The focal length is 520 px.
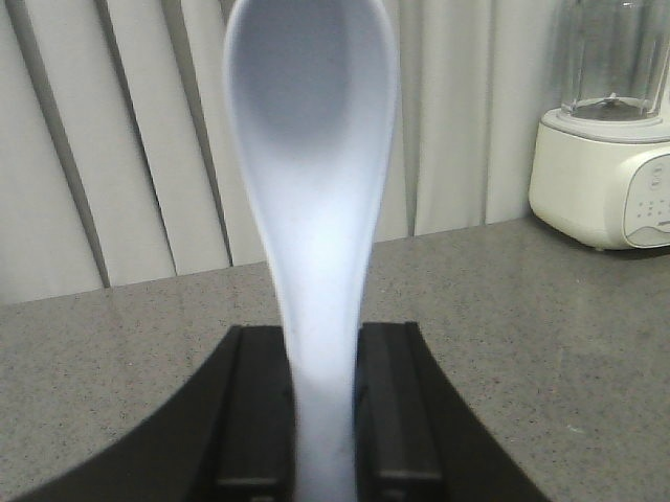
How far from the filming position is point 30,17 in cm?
61.5

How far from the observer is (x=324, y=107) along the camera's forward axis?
114 millimetres

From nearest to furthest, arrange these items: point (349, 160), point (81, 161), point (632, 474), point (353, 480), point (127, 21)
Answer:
point (353, 480) < point (349, 160) < point (632, 474) < point (127, 21) < point (81, 161)

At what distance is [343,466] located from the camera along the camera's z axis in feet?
0.315

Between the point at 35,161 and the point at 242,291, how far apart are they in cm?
31.6

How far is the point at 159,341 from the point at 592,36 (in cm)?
67.6

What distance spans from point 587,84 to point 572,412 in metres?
0.458

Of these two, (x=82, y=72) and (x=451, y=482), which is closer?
(x=451, y=482)

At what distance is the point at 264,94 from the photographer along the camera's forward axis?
11.4 centimetres

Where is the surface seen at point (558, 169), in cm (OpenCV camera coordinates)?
(33.7, -8.7, 74.1)

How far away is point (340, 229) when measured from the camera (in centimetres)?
11.5

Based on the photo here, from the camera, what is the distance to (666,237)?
2.285 ft

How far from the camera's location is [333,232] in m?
0.115

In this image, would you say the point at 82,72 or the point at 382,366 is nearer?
the point at 382,366

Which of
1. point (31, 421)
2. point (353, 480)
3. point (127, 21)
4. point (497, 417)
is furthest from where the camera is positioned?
point (127, 21)

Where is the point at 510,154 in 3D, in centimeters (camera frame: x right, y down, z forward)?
(29.3, -12.0, 80.9)

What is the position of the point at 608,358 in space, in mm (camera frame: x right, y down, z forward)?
(298, 133, 543)

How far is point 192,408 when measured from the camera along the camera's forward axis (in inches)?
3.14

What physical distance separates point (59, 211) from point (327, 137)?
27.05 inches

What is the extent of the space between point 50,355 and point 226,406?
634mm

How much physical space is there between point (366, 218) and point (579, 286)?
64.4 cm

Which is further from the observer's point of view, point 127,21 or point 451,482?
point 127,21

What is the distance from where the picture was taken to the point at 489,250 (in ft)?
2.528
